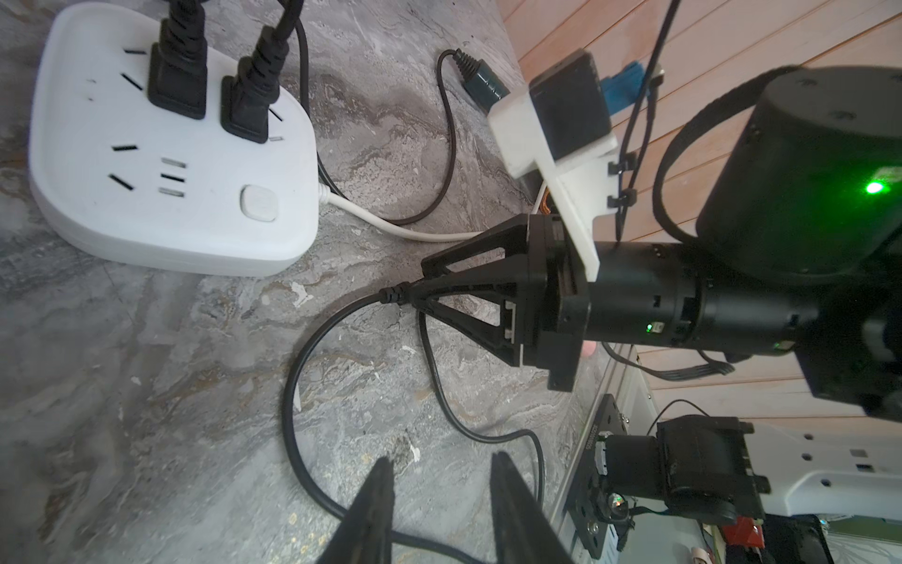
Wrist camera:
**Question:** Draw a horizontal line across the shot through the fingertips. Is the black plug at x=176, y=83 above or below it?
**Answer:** The black plug at x=176, y=83 appears above the fingertips in the shot.

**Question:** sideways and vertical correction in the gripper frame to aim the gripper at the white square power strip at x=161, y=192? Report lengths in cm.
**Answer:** Move the gripper 10.8 centimeters to the left and 6.4 centimeters up.

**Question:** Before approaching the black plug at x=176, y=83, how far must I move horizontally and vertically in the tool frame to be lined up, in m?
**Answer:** The in-plane displacement from the gripper axis to the black plug at x=176, y=83 amounts to 0.105 meters to the left and 0.100 meters up.

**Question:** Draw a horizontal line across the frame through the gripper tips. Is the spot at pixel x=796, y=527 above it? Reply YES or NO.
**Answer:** NO.

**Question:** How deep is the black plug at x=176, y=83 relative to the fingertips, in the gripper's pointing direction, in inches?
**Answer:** About 3.3 inches.

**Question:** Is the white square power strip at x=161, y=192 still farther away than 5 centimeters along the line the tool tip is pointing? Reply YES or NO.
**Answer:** YES

